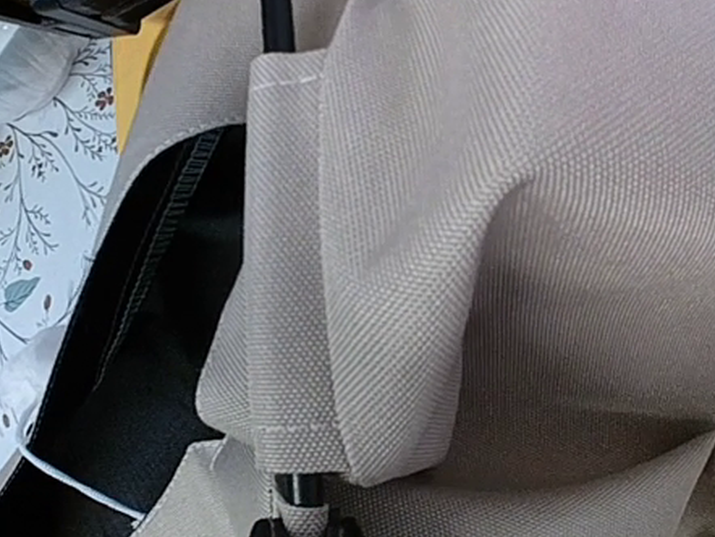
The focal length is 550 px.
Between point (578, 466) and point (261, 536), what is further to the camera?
point (578, 466)

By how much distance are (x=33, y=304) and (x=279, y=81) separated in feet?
0.776

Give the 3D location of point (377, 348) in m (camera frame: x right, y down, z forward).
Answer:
(0.003, 0.012, 0.080)

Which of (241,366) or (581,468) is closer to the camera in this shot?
(241,366)

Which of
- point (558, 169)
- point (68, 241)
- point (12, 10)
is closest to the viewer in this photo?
point (558, 169)

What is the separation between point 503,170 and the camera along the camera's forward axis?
0.076 metres

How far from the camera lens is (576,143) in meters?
0.076

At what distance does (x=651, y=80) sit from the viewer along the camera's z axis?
0.080m

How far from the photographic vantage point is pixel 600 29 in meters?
0.080

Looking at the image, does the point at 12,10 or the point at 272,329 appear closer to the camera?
the point at 272,329

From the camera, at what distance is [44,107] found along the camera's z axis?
0.963ft

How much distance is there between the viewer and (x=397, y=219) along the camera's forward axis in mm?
83

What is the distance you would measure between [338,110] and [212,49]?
0.051m

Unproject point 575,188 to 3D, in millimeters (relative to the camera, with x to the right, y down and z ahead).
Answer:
(33, -12, 78)

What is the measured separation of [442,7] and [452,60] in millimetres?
12

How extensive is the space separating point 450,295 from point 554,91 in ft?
0.112

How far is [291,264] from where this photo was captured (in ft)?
0.282

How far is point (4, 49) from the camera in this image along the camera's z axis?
8.67 inches

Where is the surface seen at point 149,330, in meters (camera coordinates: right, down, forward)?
(-0.068, 0.021, 0.172)

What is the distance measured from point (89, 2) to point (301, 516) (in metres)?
0.131

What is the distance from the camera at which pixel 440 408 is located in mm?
86

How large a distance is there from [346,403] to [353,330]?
0.45 inches

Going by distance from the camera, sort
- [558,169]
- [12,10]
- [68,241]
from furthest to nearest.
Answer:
[68,241] > [12,10] > [558,169]
